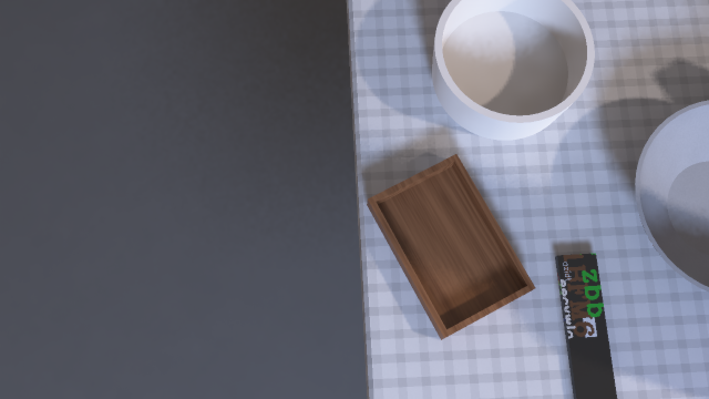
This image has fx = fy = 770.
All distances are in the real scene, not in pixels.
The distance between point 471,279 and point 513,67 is 10.3 cm.
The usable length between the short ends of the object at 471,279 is 6.3 cm.
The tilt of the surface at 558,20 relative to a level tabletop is 86°.
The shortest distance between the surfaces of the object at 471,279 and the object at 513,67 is 1.6 cm.
